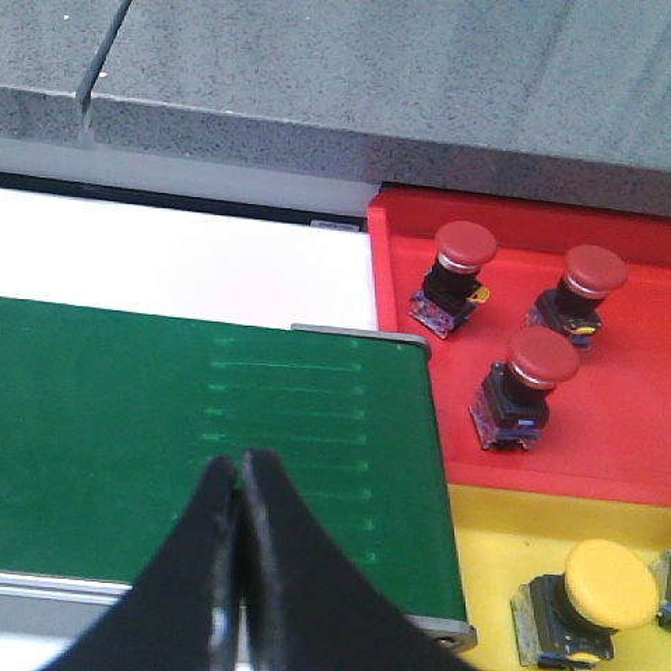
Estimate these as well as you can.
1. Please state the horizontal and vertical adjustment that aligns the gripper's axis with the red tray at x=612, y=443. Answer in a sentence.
Move 9.0 inches right and 6.0 inches down.
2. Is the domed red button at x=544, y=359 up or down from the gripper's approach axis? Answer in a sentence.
The gripper should go down.
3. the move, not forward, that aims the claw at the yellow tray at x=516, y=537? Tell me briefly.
5.9 inches right and 6.9 inches down, roughly.
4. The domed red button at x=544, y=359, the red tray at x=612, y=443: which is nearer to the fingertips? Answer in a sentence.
The domed red button is nearer.
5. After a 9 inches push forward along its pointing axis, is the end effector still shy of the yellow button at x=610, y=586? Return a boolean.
False
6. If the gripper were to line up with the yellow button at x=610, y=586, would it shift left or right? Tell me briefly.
Should be right.
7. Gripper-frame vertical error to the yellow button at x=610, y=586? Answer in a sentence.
It's 5.3 inches down in the gripper's frame.
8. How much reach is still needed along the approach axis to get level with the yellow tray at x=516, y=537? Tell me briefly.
Roughly 8.6 inches.
